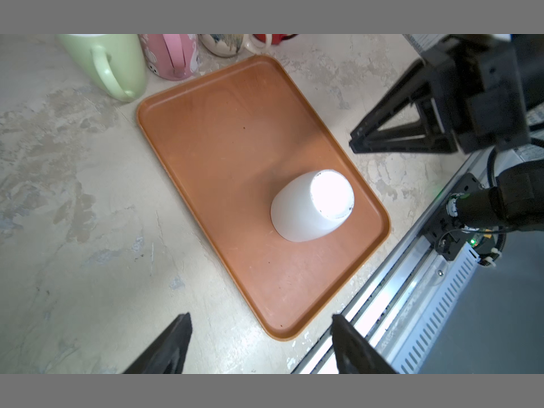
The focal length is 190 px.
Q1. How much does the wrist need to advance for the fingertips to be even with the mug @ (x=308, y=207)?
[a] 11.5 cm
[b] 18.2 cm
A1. a

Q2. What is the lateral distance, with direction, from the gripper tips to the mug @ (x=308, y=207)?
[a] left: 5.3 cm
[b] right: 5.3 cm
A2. b

